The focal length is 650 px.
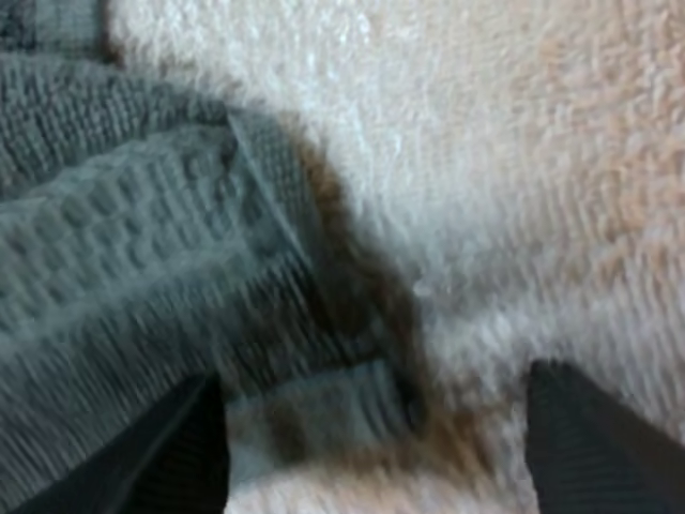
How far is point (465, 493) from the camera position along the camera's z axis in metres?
0.13

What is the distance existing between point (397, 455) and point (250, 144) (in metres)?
0.07

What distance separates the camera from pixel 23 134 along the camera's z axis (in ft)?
0.45

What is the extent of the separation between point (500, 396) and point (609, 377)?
1.9 centimetres

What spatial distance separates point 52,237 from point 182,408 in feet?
0.18

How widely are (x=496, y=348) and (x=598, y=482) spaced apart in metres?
0.03

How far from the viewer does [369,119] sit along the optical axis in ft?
0.39

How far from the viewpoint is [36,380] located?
0.443 feet

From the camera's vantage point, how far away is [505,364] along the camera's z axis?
4.59 inches

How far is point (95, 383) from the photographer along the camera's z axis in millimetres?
135

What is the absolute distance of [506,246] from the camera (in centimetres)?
11.3

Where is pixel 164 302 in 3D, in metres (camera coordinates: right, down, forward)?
(-0.038, 0.007, 0.133)

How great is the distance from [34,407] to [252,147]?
0.231 ft

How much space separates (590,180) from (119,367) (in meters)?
0.10

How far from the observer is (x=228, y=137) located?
0.13 metres

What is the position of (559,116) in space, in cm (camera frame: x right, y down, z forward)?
(3.4, -2.5, 10.7)

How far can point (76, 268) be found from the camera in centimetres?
13.2

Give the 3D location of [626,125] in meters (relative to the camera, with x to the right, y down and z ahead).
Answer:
(0.044, -0.022, 0.105)
